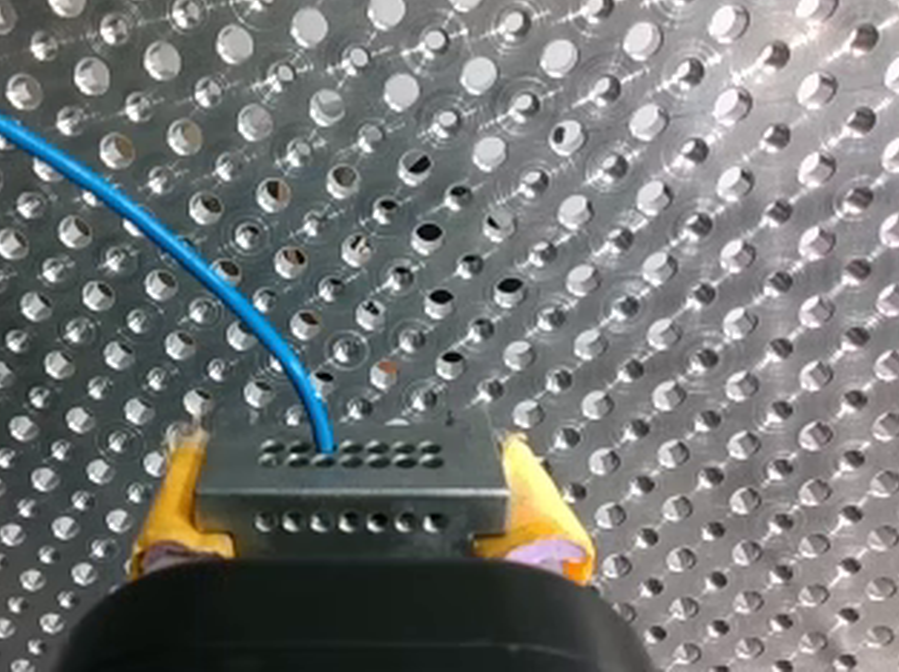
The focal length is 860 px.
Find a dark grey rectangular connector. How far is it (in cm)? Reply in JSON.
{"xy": [397, 498], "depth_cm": 11.1}
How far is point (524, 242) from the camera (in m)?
0.238
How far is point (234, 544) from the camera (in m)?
0.116
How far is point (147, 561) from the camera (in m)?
0.115
